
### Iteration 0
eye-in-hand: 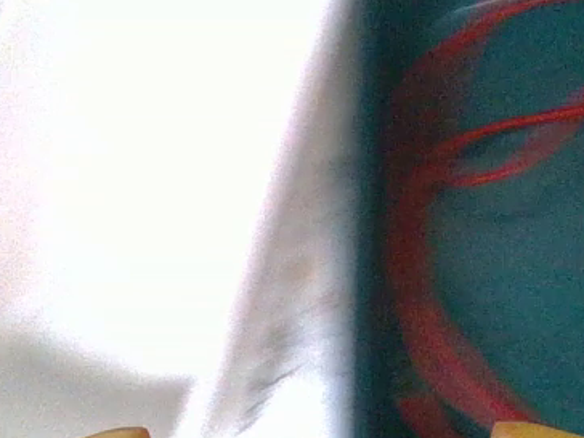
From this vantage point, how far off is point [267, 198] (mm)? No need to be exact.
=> 212 mm

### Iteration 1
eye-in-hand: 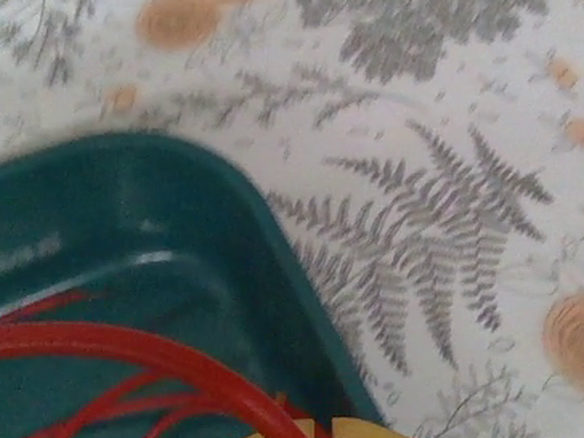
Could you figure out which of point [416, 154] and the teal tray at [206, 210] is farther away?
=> point [416, 154]
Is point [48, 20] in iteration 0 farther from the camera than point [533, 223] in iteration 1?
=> yes
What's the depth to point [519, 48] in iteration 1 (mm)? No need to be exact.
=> 301 mm
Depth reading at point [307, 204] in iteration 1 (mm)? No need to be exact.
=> 261 mm
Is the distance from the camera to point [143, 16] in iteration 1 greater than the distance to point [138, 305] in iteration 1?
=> yes
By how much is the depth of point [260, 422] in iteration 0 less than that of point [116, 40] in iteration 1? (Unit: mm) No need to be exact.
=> 43 mm
